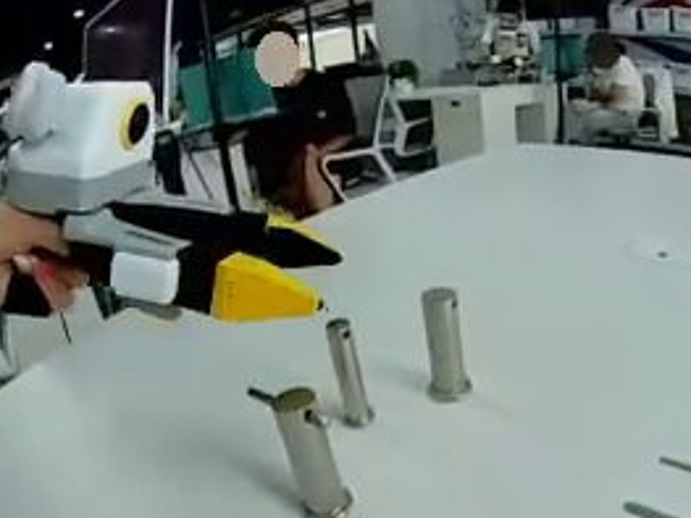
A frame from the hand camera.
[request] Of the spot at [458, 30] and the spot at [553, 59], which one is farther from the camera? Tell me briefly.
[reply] The more distant is the spot at [458, 30].
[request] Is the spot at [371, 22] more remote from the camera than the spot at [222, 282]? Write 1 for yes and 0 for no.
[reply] 1
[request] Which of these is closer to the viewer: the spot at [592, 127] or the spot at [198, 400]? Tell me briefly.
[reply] Going with the spot at [198, 400].
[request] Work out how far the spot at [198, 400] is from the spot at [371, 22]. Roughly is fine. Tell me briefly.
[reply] I'd say 6.3 meters.
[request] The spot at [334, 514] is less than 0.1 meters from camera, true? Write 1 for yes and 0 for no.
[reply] 0
